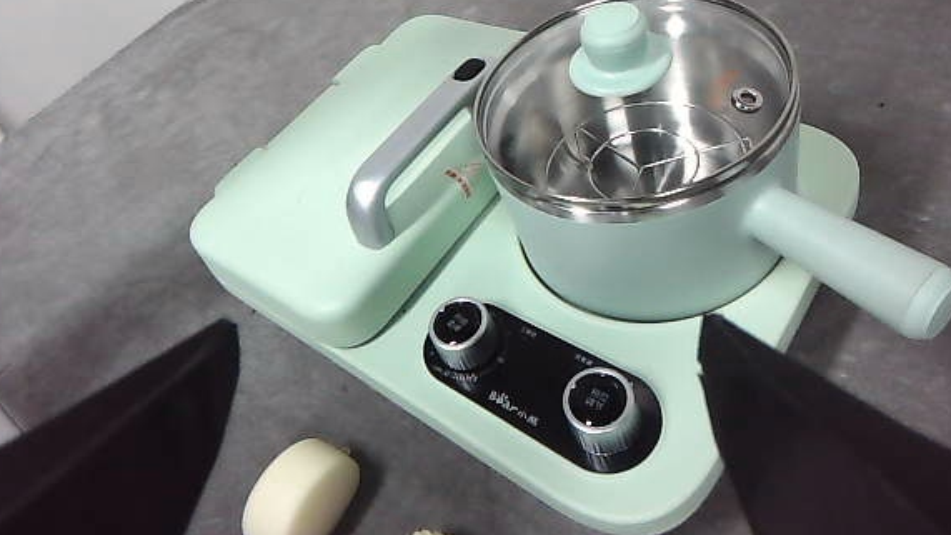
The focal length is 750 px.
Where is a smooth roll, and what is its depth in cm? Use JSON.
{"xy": [300, 497], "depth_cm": 38.6}
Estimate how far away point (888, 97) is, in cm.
50.6
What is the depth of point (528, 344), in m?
0.391
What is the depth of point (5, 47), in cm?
137.7
